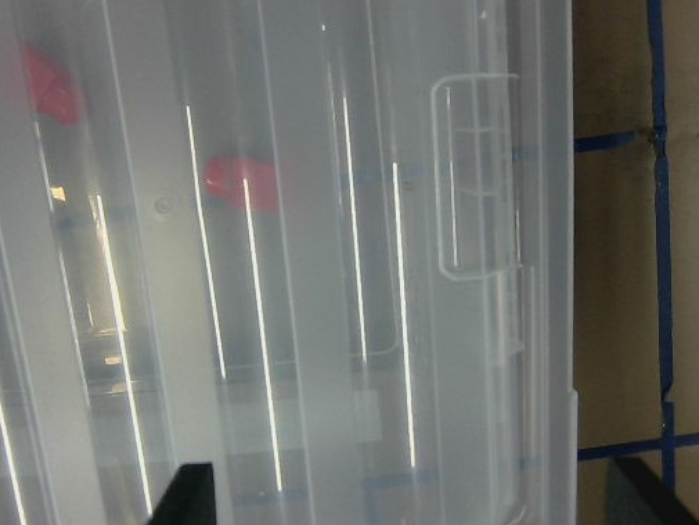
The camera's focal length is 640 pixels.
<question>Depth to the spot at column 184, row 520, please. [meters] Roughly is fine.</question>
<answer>0.12</answer>
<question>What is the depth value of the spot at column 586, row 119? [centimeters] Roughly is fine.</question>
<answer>43</answer>
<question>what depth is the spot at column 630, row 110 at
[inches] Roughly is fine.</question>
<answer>17</answer>
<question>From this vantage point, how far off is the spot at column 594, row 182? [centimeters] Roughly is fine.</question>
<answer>44</answer>
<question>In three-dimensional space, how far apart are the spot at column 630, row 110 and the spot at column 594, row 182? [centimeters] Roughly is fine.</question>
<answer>5</answer>
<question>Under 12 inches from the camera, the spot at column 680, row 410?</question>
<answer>No.</answer>
